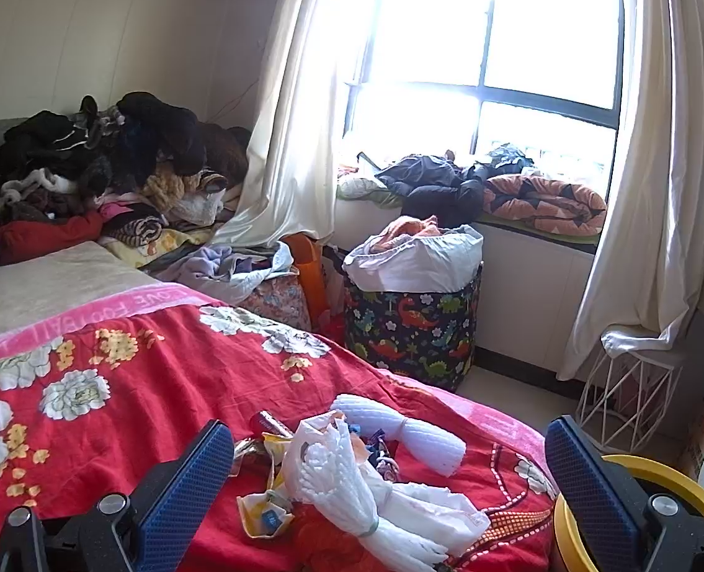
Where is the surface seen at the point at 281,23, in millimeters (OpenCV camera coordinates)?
(-405, -1411, 1675)

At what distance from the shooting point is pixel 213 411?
0.409m

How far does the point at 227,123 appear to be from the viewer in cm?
219.8

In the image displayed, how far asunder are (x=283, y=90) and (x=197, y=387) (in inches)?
65.11

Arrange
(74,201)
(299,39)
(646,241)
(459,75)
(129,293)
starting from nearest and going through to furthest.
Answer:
1. (129,293)
2. (646,241)
3. (74,201)
4. (299,39)
5. (459,75)

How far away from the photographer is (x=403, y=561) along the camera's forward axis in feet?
0.670

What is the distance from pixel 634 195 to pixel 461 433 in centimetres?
119.3

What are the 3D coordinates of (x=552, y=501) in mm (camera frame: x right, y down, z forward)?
(226, 242, 339)

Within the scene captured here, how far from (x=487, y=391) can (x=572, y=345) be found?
0.405 metres

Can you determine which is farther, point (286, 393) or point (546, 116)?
point (546, 116)

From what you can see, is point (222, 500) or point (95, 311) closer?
point (222, 500)

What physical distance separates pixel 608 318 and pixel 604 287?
0.121m

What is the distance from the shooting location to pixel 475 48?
2.050m

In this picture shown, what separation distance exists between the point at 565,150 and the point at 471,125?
608 millimetres

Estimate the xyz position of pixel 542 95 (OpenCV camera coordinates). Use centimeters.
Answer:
(109.8, -117.4, 187.6)

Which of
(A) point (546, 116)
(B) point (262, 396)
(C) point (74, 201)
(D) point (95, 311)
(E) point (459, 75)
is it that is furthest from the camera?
(E) point (459, 75)

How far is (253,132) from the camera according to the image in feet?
6.376

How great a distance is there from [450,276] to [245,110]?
166.8 cm

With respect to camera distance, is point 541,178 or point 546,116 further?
point 546,116

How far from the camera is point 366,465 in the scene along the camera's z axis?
0.814 feet

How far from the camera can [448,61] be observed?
2.175 meters

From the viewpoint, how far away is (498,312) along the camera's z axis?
1.571 metres

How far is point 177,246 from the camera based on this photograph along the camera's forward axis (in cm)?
161.1
